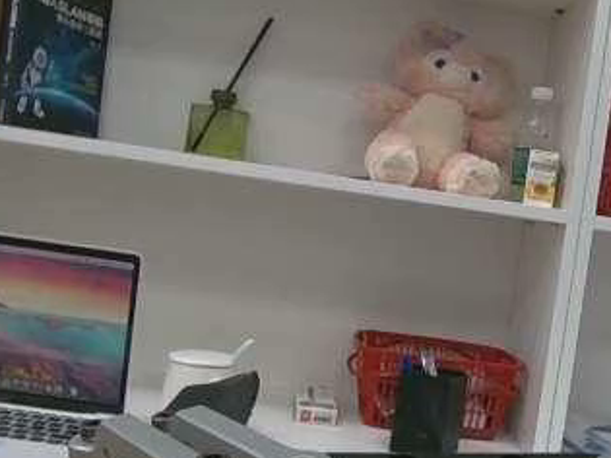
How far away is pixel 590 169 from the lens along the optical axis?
0.990 m

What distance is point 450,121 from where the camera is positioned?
3.679ft

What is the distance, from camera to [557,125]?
1.089 metres

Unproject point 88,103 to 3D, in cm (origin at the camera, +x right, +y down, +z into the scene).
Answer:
(-33.1, -19.4, 121.7)

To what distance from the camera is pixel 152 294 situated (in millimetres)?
1258

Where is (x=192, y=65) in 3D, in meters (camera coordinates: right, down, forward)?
(-0.178, -0.265, 1.247)

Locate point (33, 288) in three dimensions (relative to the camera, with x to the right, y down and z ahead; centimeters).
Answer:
(-31.8, 6.9, 94.5)

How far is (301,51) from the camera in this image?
124.0 centimetres

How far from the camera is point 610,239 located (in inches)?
47.56

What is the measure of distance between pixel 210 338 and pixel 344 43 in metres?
0.526

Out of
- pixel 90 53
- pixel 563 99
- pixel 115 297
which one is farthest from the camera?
pixel 90 53

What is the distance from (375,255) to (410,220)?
8.1cm

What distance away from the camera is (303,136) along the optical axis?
1.244 metres

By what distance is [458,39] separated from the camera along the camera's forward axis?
3.825 feet

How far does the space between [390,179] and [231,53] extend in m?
0.377

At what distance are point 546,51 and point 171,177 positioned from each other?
648 mm

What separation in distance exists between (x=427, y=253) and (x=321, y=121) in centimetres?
27.8

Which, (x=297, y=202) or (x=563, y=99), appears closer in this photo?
(x=563, y=99)

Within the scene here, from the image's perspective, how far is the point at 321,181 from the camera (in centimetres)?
101.0

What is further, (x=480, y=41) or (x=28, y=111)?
(x=480, y=41)

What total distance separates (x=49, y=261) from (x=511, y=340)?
2.316ft

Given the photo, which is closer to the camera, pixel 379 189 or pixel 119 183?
pixel 379 189

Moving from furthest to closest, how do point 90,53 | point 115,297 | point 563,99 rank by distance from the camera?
point 90,53
point 563,99
point 115,297
